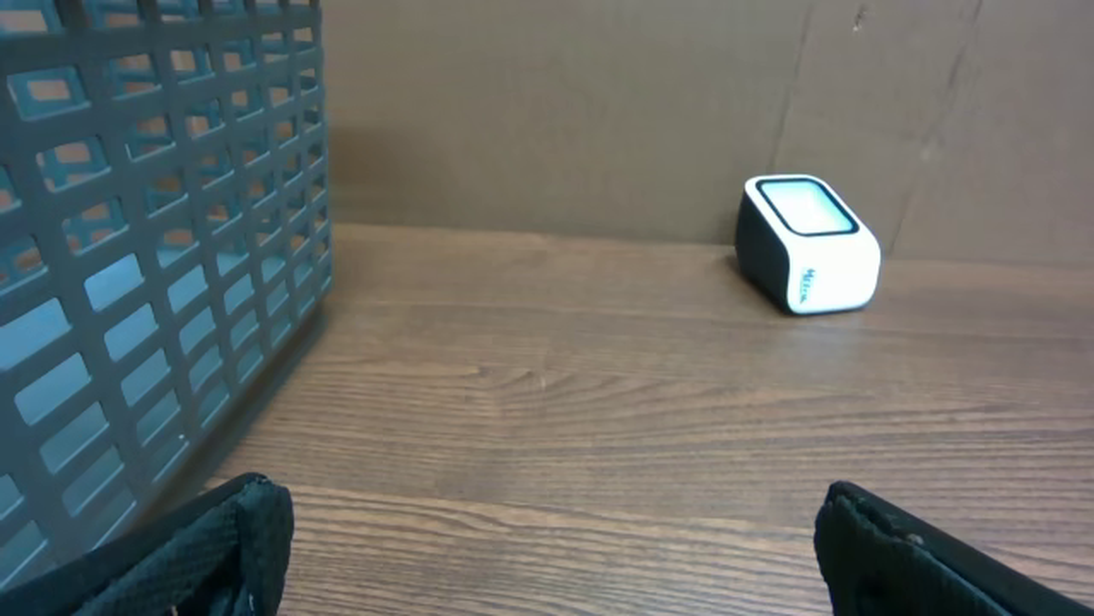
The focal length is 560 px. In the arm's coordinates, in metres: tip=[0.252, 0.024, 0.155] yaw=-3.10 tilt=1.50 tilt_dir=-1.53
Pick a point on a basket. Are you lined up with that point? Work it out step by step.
Basket: pixel (164, 223)
Going straight down, the gripper lands: below the image
Offset right in the image ≈ -0.161 m
Offset up in the image ≈ 0.154 m
Image right, in the arm's axes = (cos(yaw), sin(yaw)) = (cos(-3.10), sin(-3.10)) = (-0.999, -0.042)
Image up, in the arm's axes = (-sin(yaw), cos(yaw)) = (0.042, -0.999)
Move = offset right · image right + offset up · image up = -0.161 · (-0.999, -0.042) + 0.154 · (0.042, -0.999) = (0.167, -0.147) m
Target = tip + move = (0.252, 0.024) + (0.167, -0.147) = (0.419, -0.123) m
Distance to move = √(0.167² + (-0.147)²) = 0.222 m
Lined up (within 0.02 m)? 0.222 ≥ 0.02, so no
